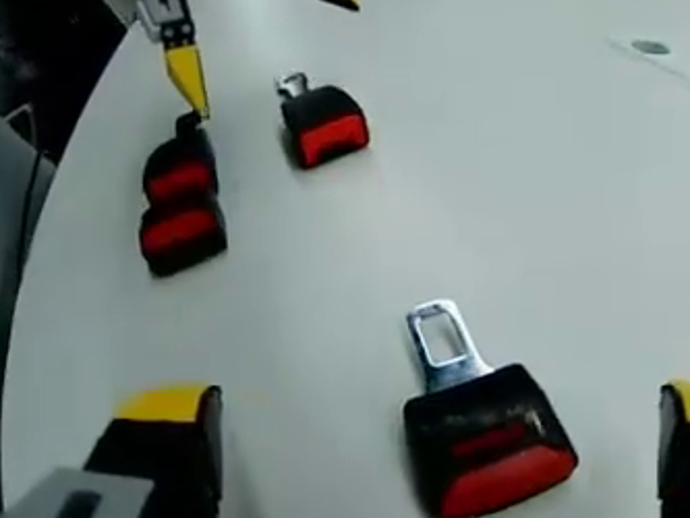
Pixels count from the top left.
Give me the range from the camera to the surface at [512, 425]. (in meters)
0.121 m
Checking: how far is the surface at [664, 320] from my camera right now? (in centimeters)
15.3 cm
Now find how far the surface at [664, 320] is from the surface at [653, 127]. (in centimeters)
16.3 cm
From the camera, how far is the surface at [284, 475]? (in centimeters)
15.7 cm
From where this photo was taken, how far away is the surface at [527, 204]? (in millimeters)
220 mm
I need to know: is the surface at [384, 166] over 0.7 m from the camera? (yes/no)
No
